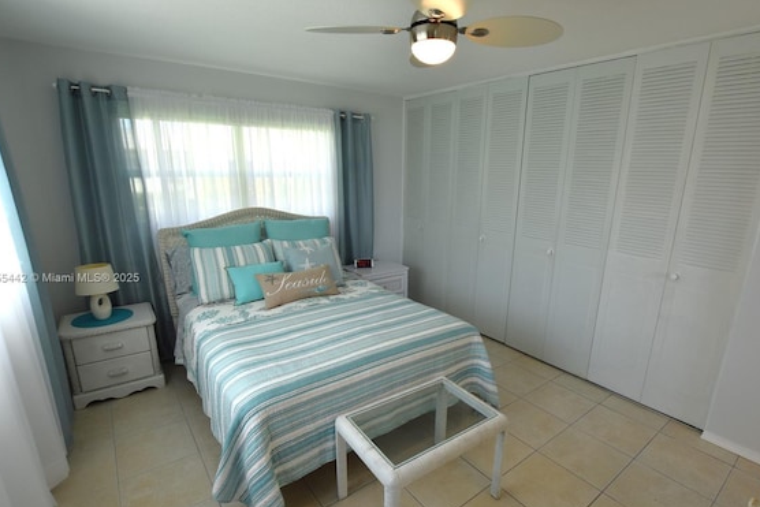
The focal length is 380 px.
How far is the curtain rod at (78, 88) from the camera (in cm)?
233.8
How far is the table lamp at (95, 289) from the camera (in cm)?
231.6
